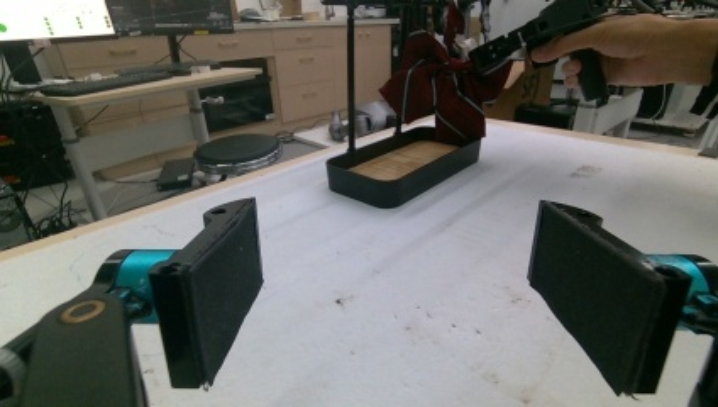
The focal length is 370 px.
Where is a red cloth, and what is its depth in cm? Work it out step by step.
Pixel: (434, 87)
Opposite edges: (398, 70), (481, 104)
Apparent span = √((481 − 398)² + (104 − 70)²) = 90 px
Real span ≈ 10.9 cm
Distance = focal length × real span / apparent span = 370 × 10.9 / 90 = 44.8 cm
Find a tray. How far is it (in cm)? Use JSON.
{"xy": [397, 167], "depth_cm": 44.3}
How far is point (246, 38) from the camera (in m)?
2.486
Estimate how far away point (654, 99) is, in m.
2.705
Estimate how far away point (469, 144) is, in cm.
44.3
